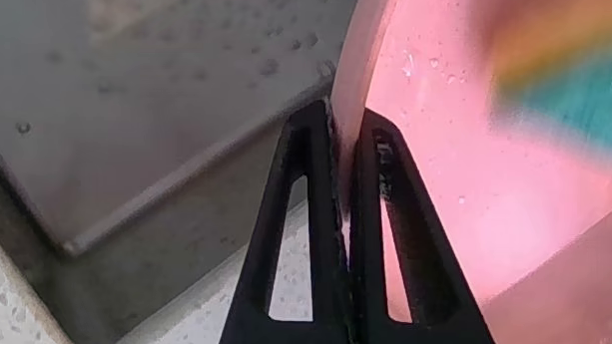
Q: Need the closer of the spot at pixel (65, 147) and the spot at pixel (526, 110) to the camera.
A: the spot at pixel (526, 110)
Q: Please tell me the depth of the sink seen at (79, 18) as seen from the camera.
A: 451 mm
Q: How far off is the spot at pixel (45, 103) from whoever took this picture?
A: 442 mm
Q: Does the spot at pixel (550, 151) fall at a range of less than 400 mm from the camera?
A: yes
